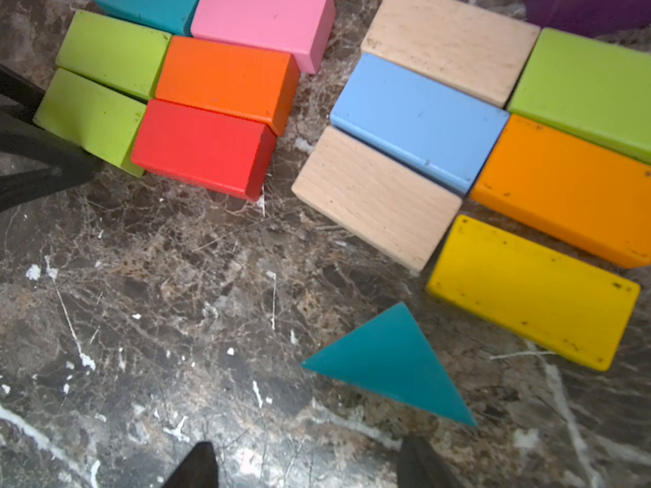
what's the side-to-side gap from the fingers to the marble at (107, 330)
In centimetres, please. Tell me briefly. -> About 10.1 cm to the left.
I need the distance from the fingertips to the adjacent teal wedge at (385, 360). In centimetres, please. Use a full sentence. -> The fingertips are 3.5 cm from the adjacent teal wedge at (385, 360).
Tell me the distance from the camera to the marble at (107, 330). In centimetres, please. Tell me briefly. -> Estimated at 17.0 cm.
